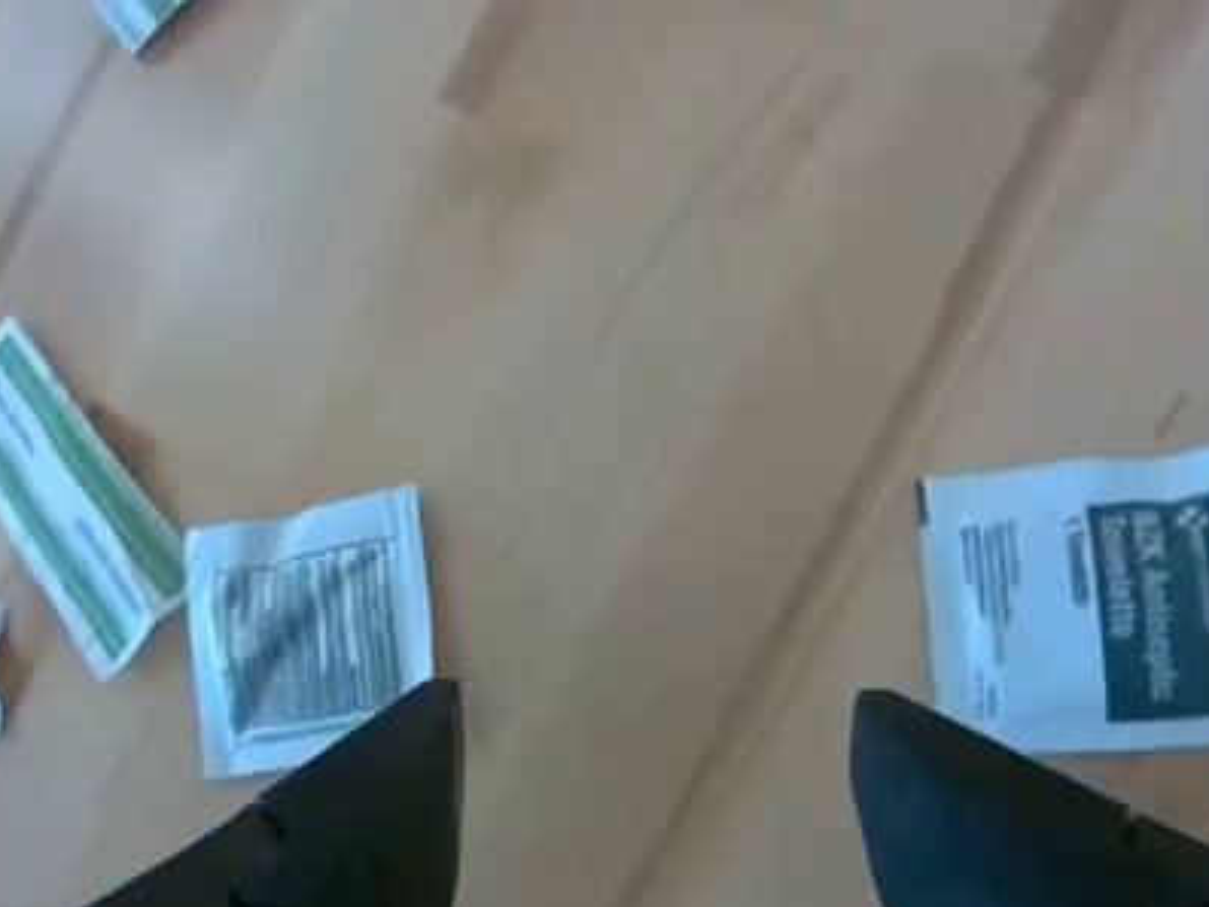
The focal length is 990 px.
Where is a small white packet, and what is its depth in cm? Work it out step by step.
Pixel: (1106, 564)
Edge pixels: (1095, 461), (1127, 749)
Apparent size = √((1127 - 1095)² + (749 - 461)²) = 290 px
Physical size ≈ 4.9 cm
Depth = focal length × physical size / apparent size = 990 × 4.9 / 290 = 16.7 cm
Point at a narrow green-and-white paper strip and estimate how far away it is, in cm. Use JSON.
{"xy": [98, 546], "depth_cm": 22.3}
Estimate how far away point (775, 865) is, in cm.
17.8
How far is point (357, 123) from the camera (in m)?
0.219
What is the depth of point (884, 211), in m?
0.185
